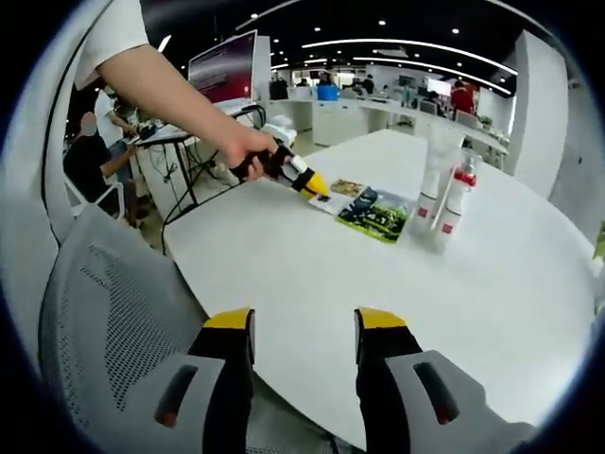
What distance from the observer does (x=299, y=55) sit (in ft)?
12.926

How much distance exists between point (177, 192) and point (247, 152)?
1.488 meters

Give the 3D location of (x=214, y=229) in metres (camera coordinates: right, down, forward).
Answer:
(-0.167, 0.011, 0.345)

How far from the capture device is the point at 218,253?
297mm

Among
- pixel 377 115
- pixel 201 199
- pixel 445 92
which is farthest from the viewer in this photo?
pixel 445 92

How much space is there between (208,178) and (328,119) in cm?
184.0

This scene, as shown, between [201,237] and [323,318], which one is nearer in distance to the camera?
[323,318]

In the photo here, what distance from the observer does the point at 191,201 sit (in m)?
1.531

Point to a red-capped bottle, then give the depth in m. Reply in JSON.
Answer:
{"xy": [454, 197], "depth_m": 0.225}

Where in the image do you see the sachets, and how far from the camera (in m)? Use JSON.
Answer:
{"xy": [376, 210], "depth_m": 0.372}

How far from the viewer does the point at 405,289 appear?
237 mm

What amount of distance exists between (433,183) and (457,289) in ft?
0.539

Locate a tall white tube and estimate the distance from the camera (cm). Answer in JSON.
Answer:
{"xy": [437, 166], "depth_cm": 24.2}

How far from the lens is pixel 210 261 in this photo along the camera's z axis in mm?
283

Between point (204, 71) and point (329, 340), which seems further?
point (204, 71)

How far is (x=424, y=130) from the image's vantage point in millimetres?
1703

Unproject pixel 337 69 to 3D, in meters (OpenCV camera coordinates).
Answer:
(0.920, -4.212, 4.236)

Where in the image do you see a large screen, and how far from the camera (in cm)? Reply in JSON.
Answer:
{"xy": [222, 68], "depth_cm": 44.5}

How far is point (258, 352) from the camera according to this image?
18.0 cm

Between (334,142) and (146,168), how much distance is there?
245.5 centimetres

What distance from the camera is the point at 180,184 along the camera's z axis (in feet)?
4.649
